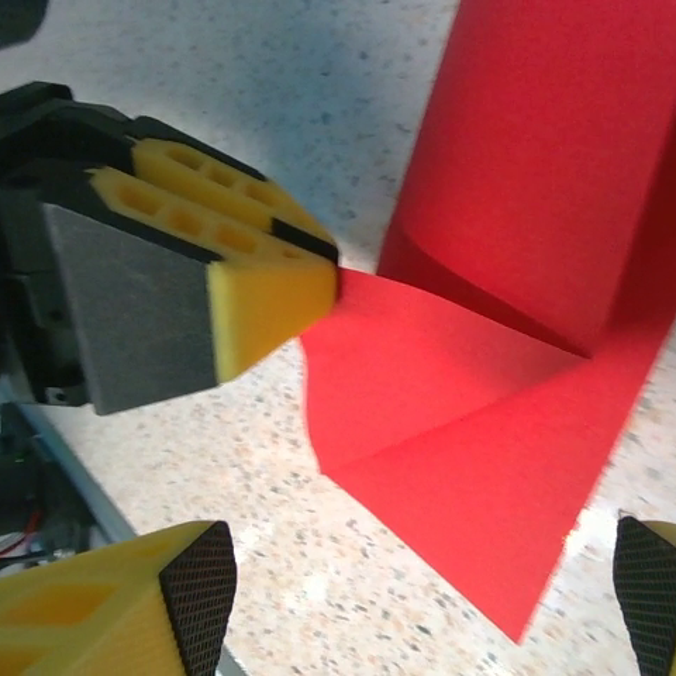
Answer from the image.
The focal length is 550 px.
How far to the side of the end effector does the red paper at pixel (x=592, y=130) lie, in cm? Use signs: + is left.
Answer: -4.1
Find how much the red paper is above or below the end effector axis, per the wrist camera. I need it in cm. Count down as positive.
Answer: -6.0
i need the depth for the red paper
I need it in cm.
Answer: 13.6
